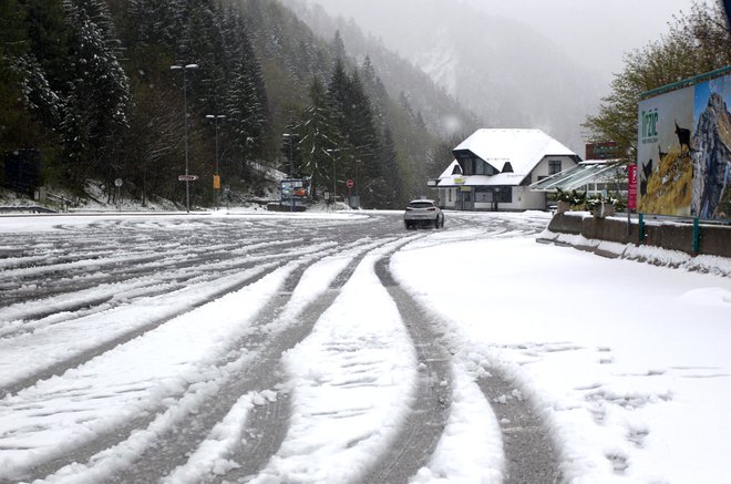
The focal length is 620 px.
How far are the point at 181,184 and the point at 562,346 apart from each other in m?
62.8

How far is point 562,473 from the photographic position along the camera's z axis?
3445 mm

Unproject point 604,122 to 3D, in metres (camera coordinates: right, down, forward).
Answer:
(8.65, -4.33, 22.58)

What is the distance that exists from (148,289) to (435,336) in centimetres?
545

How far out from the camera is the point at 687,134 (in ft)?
36.0

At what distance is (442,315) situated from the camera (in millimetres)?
8070

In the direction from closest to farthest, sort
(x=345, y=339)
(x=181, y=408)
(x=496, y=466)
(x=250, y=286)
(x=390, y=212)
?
(x=496, y=466) → (x=181, y=408) → (x=345, y=339) → (x=250, y=286) → (x=390, y=212)

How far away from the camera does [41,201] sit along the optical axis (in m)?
46.2

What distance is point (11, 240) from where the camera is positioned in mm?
19734

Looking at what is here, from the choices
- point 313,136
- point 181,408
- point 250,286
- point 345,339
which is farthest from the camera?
point 313,136

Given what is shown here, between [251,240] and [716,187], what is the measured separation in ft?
50.0

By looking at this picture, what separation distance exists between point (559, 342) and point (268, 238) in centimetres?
1765

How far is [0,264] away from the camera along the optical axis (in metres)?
13.6

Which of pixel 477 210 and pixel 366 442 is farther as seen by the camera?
pixel 477 210

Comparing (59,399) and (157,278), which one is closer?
(59,399)

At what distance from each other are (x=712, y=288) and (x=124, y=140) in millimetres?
54584

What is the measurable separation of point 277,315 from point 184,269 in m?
5.60

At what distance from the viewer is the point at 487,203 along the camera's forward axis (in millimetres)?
73188

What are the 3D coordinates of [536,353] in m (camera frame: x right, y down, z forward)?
(1.63, 1.06, 5.92)

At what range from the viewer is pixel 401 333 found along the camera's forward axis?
7.03m

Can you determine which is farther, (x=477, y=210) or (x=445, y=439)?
(x=477, y=210)

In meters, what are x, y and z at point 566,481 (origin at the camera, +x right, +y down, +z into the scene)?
(1.07, 1.28, 3.33)

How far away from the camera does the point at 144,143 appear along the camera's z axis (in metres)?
56.9
